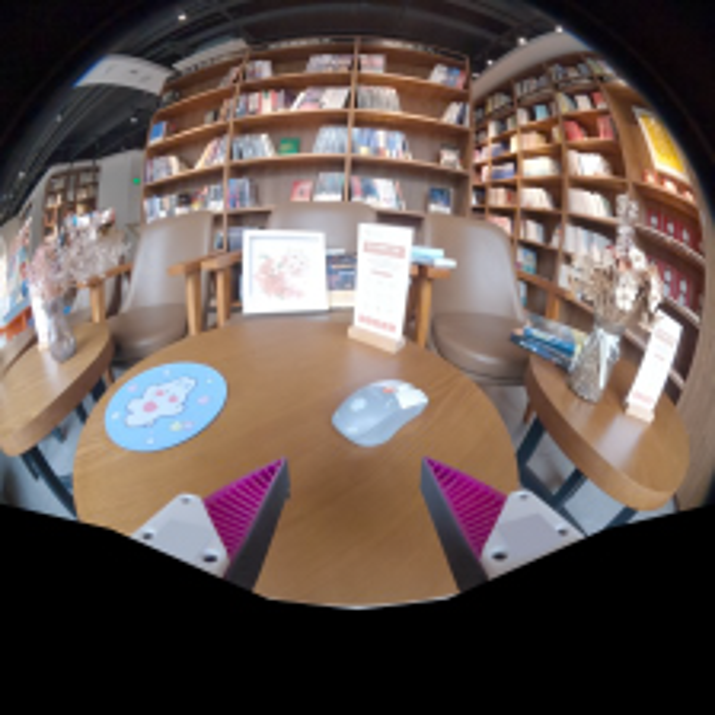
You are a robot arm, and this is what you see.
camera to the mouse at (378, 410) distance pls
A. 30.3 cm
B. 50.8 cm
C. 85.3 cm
A

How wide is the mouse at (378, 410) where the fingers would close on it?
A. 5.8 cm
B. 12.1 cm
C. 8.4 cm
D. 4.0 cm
A

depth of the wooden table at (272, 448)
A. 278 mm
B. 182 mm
A

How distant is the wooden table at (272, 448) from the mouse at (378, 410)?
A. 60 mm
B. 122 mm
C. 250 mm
B

